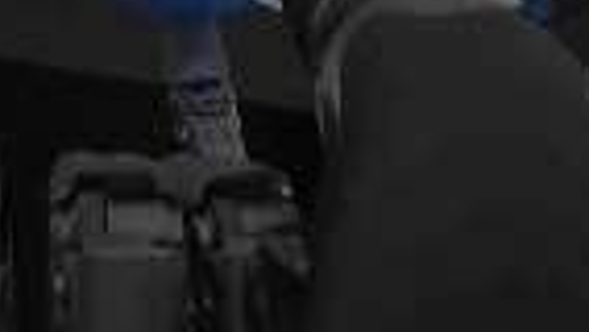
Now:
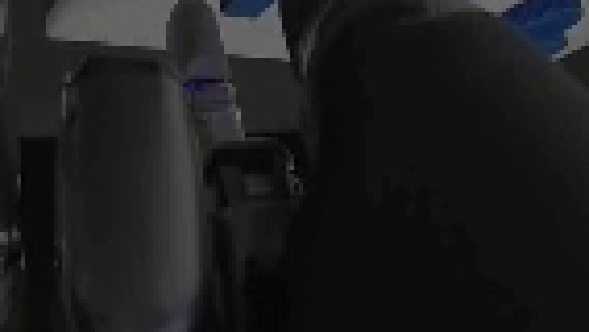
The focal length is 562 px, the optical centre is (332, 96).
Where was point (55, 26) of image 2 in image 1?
out of view
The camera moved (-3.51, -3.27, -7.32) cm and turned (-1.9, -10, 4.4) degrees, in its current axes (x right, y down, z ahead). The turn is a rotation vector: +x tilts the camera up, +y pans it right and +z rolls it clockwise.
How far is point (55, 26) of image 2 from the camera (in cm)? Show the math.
In image 1: out of view, so can't triangulate
Depth ≈ 17.0 cm
